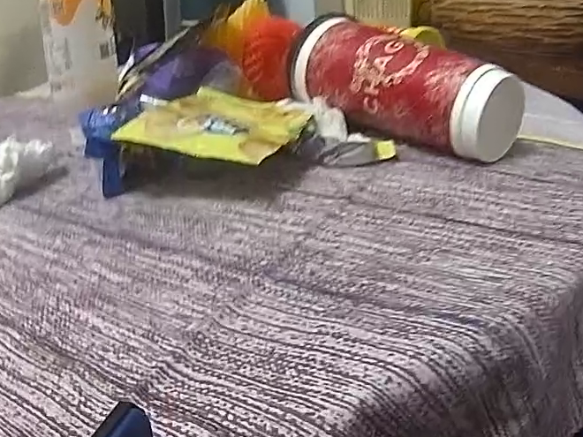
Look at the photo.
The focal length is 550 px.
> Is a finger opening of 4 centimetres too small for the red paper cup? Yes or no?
Yes.
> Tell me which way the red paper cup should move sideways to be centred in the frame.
left
